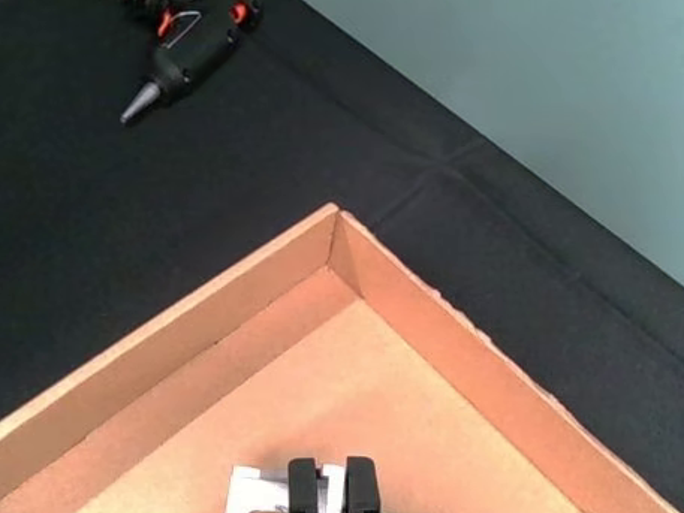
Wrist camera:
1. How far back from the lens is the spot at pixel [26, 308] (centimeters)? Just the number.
24.3
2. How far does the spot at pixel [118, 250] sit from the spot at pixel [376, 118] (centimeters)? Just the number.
16.0
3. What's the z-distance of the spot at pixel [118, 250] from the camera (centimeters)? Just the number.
26.6
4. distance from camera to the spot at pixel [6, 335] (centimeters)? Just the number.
23.5
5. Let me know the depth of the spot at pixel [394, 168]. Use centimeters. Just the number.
31.9
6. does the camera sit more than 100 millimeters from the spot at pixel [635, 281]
Yes
